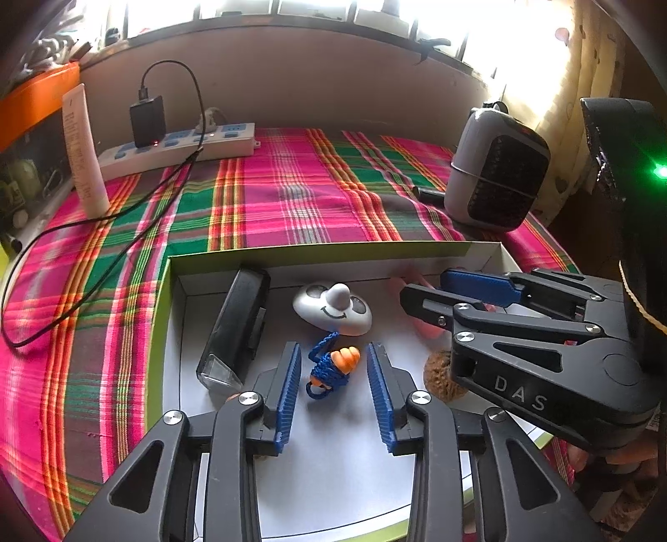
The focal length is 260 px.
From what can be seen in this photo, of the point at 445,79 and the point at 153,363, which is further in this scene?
the point at 445,79

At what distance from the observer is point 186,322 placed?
0.13 meters

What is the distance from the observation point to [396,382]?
0.282 feet

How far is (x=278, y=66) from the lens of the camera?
12.42 inches

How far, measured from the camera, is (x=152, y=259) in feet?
0.52

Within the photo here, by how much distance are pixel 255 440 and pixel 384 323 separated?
0.11m

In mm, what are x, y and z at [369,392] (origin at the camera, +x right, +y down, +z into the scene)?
(19, 57, 126)

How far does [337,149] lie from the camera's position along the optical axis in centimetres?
33.4

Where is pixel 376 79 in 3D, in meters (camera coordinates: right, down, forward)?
(0.083, -0.393, 0.373)

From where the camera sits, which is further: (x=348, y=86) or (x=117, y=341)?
(x=348, y=86)

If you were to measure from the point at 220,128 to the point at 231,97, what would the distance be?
4.63 inches

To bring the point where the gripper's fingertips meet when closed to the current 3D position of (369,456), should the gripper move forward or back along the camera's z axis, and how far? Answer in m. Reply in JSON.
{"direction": "back", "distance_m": 0.026}

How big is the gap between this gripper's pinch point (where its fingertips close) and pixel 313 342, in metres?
0.01

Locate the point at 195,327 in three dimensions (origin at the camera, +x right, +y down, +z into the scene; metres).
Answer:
(-0.080, 0.025, 0.132)

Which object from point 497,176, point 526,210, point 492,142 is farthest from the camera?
point 526,210

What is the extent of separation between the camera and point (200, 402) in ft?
0.35

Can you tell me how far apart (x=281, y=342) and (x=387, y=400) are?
7.6 centimetres

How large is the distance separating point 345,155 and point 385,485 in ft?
1.16

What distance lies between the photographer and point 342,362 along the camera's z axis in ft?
0.38

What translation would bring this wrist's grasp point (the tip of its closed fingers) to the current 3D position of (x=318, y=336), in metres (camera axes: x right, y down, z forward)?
(-0.008, -0.005, 0.012)

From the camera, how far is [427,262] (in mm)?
174

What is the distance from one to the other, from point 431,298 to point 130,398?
17.5 cm

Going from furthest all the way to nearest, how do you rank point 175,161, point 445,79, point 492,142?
point 445,79 > point 175,161 > point 492,142

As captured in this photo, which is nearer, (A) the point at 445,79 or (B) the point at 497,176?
(B) the point at 497,176

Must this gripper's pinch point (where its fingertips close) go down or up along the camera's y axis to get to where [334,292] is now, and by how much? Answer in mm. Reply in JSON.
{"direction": "up", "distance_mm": 31}

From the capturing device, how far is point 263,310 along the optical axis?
0.12 meters

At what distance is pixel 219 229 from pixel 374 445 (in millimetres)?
183
